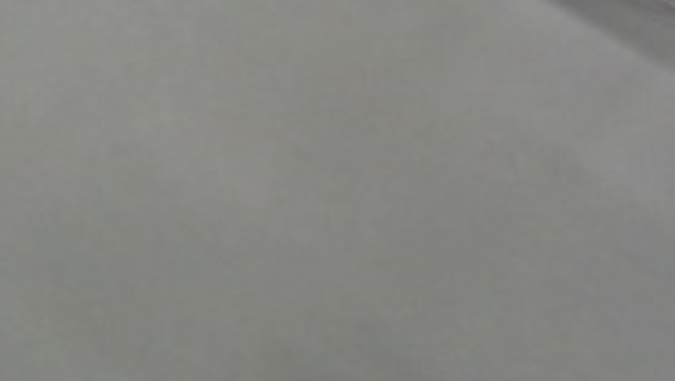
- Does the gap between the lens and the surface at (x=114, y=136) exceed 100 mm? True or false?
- true
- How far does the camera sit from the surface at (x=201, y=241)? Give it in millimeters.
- The camera is 182 mm from the surface at (x=201, y=241).
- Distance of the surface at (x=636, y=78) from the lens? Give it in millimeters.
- I'd estimate 212 mm.
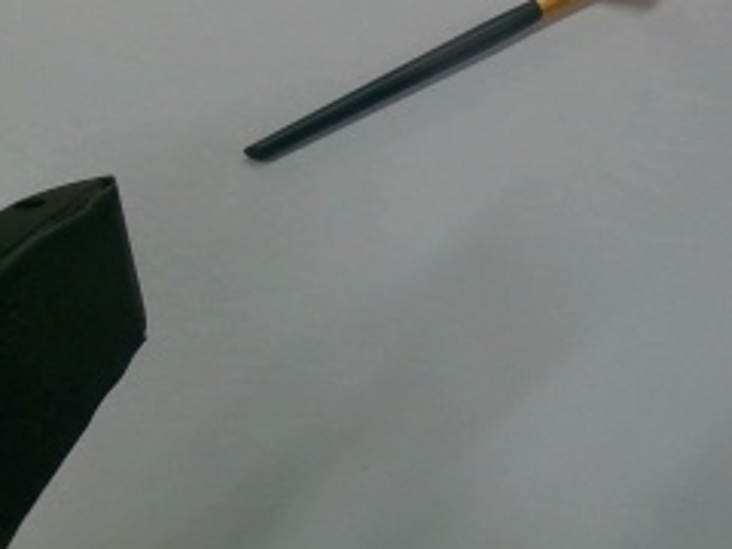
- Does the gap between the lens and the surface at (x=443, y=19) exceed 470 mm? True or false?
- false
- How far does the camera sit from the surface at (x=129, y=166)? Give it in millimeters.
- The camera is 191 mm from the surface at (x=129, y=166).
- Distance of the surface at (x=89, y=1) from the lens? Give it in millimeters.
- I'd estimate 217 mm.
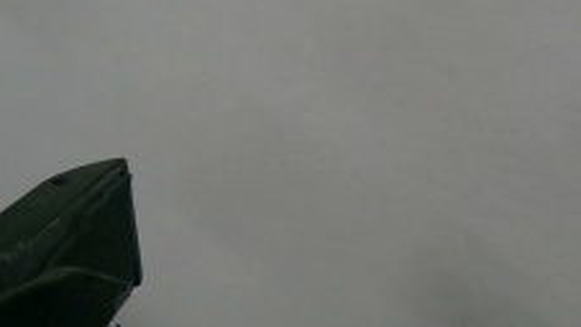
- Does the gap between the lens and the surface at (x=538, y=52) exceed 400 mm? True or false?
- false
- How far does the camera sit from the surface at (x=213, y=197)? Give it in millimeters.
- The camera is 174 mm from the surface at (x=213, y=197).
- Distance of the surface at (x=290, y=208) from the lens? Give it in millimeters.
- I'd estimate 168 mm.
